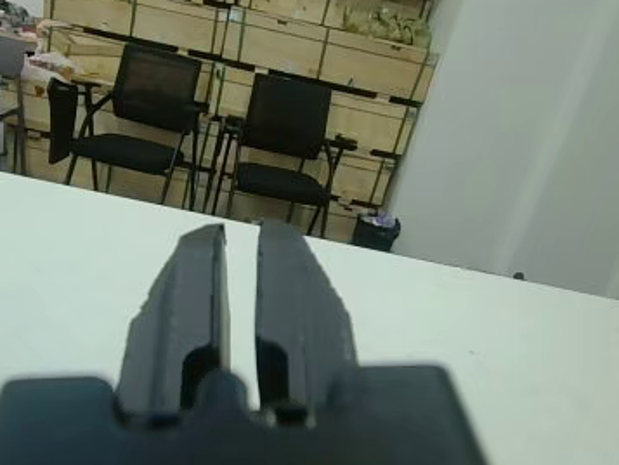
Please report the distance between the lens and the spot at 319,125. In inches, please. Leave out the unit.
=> 112.8
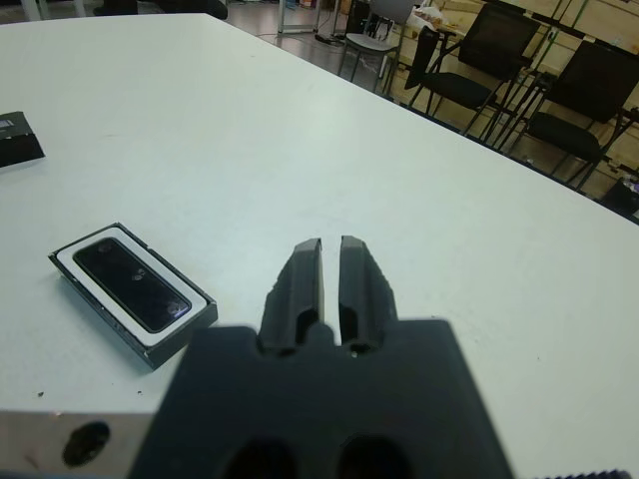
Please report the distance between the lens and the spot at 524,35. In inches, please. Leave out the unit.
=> 83.5
